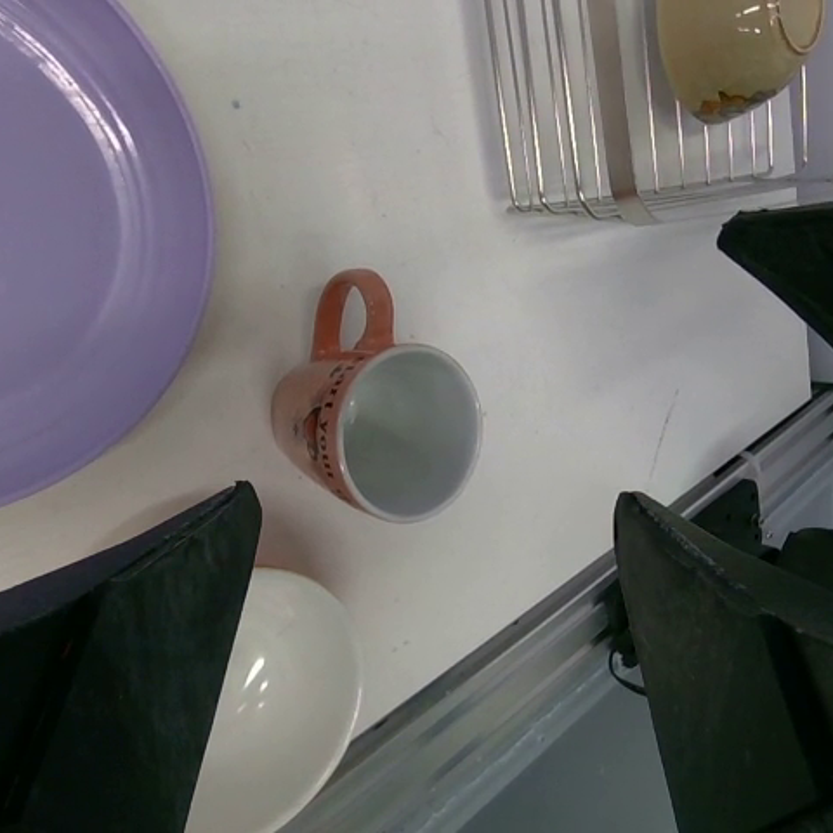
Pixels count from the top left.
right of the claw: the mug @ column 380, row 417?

No.

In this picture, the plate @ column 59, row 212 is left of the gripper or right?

Left.

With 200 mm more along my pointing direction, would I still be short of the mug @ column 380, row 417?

No.

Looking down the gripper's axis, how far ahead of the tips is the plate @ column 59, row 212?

13.1 cm.

